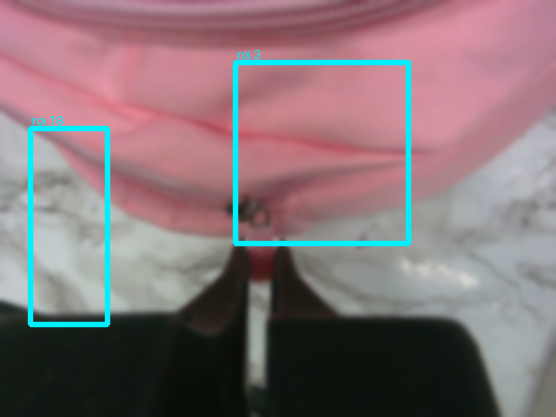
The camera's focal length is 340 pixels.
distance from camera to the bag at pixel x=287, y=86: 96 millimetres
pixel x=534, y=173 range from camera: 168 millimetres
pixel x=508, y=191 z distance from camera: 171 millimetres
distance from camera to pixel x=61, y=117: 117 millimetres
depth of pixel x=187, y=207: 129 millimetres
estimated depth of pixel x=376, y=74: 87 millimetres
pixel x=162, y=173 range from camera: 115 millimetres
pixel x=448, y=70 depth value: 84 millimetres
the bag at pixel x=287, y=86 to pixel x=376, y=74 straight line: 24 millimetres
